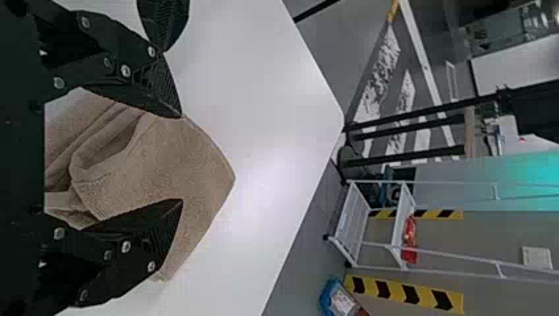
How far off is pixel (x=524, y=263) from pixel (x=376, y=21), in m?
My estimate is 2.956 m.
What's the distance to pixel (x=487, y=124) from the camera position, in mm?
9969 mm.
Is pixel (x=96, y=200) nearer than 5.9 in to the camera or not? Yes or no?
No
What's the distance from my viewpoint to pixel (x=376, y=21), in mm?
That's 3500 mm.
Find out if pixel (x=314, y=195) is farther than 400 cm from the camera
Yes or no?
No
